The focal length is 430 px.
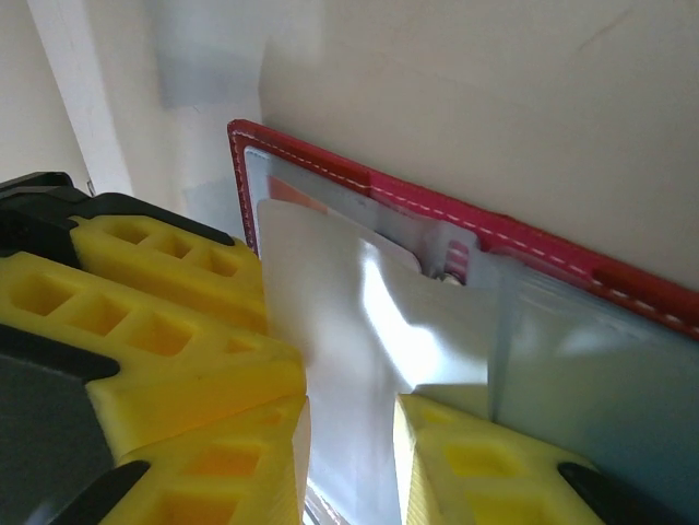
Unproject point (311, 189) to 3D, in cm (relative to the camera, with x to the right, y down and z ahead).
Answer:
(-0.8, -1.7, 9.8)

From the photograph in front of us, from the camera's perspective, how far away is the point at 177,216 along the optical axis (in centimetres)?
12.2

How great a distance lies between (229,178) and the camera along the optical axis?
0.489 ft

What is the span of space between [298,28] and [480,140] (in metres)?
0.050

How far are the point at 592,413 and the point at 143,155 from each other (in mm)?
260

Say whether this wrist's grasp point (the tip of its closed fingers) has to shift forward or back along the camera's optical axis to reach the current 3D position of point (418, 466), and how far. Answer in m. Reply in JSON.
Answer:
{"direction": "back", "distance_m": 0.028}

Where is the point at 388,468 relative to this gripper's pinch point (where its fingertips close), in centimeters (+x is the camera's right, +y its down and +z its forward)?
(0.9, 1.6, 0.9)

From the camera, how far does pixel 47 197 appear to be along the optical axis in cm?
11.1

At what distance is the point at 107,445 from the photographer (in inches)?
2.74

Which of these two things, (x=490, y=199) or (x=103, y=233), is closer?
(x=490, y=199)

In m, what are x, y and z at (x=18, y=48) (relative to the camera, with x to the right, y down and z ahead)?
(-0.363, -0.235, 0.469)

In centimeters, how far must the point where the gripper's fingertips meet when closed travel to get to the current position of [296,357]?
1.9

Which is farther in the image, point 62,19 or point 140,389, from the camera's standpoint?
point 62,19

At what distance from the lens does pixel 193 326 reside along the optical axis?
8.6cm

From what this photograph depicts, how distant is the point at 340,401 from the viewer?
10.3 cm

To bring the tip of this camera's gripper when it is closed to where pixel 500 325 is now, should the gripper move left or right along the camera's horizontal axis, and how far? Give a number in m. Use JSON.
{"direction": "right", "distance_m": 0.022}

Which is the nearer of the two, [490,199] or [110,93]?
[490,199]

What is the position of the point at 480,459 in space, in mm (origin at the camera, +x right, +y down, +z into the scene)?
(22, 33, 72)

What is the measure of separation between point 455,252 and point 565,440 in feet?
0.109

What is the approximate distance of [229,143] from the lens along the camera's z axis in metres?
0.133

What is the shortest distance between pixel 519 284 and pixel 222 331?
0.057m

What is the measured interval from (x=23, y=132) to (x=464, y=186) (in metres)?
0.616

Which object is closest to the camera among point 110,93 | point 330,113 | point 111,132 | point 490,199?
point 490,199

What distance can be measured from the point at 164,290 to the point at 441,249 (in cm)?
6.7

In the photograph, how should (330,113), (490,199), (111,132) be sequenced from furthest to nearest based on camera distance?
(111,132) → (330,113) → (490,199)

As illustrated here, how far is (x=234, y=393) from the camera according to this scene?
80 mm

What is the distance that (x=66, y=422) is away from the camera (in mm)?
69
